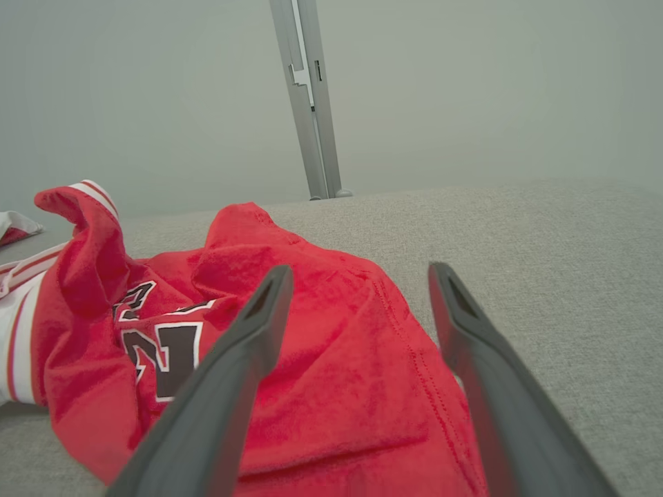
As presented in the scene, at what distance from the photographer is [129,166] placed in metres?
0.749

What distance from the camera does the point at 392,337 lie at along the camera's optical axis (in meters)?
0.200

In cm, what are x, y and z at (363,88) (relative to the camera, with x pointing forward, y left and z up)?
(64.3, -6.2, 30.5)

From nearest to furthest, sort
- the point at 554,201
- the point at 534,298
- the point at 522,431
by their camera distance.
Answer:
the point at 522,431 < the point at 534,298 < the point at 554,201

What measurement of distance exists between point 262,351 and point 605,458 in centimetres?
17.4

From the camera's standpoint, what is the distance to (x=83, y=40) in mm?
619

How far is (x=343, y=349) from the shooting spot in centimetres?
19.4

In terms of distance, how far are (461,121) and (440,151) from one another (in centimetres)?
6.9

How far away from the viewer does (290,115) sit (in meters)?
0.673

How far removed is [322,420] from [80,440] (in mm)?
131

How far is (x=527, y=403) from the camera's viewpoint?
6.1 cm

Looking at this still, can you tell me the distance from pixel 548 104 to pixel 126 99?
821 mm

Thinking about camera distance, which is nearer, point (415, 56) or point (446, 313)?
point (446, 313)

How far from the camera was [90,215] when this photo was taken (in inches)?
9.53

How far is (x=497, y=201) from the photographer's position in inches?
14.49

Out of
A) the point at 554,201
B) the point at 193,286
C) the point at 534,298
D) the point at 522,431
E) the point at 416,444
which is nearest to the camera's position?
the point at 522,431

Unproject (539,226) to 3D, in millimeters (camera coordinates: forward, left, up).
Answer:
(311, -197, 20)

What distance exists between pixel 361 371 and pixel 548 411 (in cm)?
13.4

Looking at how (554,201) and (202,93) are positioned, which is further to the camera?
(202,93)

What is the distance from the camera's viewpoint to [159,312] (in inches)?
9.53

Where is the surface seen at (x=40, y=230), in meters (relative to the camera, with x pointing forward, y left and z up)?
(0.508, 0.428, 0.026)

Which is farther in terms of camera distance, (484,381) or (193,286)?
(193,286)

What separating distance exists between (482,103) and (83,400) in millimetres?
720
